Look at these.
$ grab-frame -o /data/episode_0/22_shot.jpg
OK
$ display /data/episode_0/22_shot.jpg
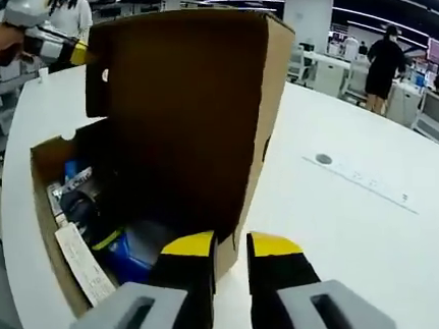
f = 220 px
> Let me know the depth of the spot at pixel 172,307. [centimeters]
5.4
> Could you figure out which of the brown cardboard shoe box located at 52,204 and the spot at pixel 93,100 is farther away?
spot at pixel 93,100
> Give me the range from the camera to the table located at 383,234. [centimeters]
26.0
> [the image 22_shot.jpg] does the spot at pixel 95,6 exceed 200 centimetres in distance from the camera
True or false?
True.
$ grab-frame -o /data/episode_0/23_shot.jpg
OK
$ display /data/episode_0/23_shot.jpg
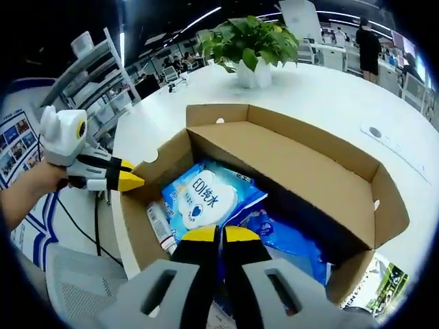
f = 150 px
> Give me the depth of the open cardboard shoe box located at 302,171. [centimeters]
14.0
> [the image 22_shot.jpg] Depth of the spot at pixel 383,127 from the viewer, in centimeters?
63.3
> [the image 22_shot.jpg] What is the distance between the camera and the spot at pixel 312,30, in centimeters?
423.1
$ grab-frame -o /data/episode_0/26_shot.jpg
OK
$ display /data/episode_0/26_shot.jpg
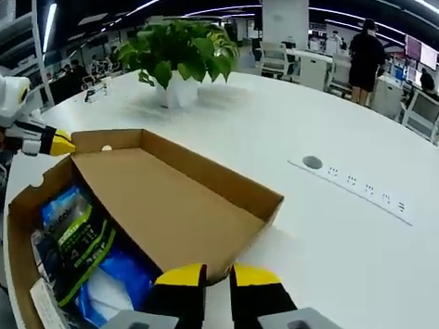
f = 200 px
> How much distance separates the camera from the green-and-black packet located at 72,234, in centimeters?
18.5
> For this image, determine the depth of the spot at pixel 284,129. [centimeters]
46.4
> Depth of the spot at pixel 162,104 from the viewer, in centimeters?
63.4
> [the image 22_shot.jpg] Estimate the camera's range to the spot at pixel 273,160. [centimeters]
42.5
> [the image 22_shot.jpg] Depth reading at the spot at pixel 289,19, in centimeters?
436.7
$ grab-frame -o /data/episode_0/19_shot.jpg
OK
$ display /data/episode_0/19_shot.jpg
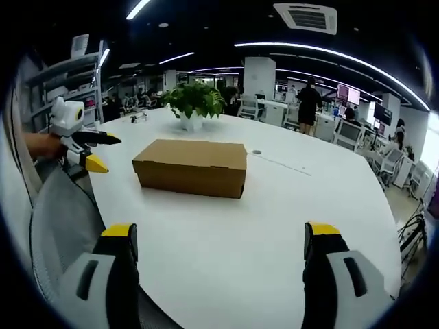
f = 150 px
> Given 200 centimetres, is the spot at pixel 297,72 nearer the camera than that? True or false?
False.
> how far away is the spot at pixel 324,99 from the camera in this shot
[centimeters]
422.9
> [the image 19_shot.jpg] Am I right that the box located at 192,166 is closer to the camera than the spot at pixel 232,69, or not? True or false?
True.
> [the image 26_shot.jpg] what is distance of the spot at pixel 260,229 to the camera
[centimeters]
22.1
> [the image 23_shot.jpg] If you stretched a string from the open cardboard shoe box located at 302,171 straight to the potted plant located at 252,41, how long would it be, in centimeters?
44.0
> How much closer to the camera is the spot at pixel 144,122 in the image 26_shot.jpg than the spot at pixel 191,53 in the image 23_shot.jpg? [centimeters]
429.1
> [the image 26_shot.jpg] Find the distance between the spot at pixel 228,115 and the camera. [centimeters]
53.7
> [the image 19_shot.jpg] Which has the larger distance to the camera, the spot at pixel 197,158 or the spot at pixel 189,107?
spot at pixel 189,107
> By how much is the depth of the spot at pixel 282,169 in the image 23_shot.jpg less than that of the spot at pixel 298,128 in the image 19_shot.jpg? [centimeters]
261.7
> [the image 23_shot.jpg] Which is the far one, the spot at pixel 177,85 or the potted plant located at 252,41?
spot at pixel 177,85
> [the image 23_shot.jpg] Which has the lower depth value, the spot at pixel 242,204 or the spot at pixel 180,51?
spot at pixel 242,204
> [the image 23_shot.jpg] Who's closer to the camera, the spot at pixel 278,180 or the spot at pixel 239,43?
spot at pixel 278,180
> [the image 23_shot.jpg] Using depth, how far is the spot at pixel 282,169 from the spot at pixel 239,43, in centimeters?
43.3
